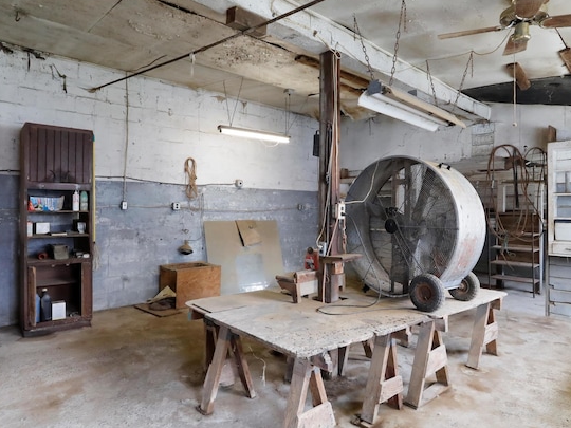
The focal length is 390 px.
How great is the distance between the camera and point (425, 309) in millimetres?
2627

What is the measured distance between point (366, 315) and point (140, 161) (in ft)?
12.3

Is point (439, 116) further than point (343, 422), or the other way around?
point (439, 116)

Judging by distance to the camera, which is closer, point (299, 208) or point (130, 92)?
point (130, 92)

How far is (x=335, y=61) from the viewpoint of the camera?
342cm

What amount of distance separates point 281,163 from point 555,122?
399cm

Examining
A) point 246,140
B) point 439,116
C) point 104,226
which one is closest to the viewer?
point 439,116

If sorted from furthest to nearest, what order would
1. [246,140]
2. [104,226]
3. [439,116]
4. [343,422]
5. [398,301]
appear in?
[246,140] > [104,226] > [439,116] > [398,301] > [343,422]

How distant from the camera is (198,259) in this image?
5.62 meters

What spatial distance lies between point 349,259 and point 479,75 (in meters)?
3.34

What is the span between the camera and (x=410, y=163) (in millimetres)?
3000

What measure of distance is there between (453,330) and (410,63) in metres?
2.97

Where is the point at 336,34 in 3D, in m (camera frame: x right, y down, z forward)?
(0.46, -1.62, 3.51)

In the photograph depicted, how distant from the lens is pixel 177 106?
539 centimetres

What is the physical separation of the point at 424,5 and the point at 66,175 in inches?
148

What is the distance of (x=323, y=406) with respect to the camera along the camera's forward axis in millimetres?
2053

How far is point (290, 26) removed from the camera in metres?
3.11

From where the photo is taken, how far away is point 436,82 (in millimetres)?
4907

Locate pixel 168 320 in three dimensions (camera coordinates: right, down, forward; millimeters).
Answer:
(-1300, 1188, 4367)

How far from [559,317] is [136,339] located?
4.76 metres

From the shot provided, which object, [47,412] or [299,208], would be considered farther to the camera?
[299,208]

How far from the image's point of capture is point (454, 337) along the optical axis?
153 inches

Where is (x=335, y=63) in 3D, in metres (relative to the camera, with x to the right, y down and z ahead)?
(0.44, -1.32, 3.42)
